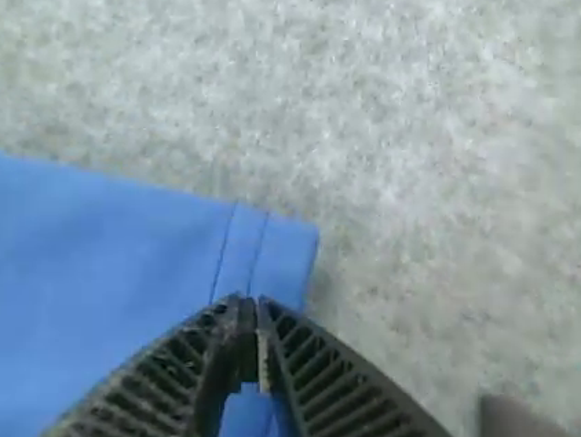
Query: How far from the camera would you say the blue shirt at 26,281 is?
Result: The blue shirt at 26,281 sits about 5.7 inches away.
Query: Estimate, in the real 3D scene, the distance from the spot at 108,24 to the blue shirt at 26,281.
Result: That's roughly 2.5 inches.
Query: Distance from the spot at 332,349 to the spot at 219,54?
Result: They're about 3.3 inches apart.
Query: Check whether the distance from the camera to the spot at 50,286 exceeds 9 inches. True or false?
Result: false
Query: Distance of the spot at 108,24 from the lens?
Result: Looks like 6.1 inches.
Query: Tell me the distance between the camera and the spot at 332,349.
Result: 4.4 inches or so.
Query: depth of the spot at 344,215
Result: It's about 6.4 inches away.
